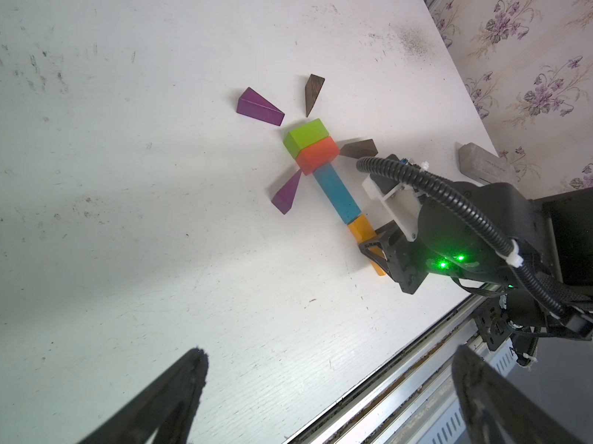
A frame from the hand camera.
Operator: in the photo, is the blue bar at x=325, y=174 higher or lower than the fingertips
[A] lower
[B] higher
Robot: B
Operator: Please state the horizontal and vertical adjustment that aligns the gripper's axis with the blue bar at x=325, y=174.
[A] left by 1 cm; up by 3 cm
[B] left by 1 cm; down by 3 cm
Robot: B
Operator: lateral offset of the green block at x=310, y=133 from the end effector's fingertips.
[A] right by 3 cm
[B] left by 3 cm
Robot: B
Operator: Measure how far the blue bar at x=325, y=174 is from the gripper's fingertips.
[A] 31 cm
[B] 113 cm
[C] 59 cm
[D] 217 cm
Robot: A
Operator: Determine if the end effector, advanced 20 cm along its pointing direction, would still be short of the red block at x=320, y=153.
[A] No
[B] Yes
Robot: B
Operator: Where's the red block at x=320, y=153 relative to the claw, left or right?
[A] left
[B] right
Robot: A
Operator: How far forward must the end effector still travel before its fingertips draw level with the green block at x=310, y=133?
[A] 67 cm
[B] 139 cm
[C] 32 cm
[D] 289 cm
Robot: C
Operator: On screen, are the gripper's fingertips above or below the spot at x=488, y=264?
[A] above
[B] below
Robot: B
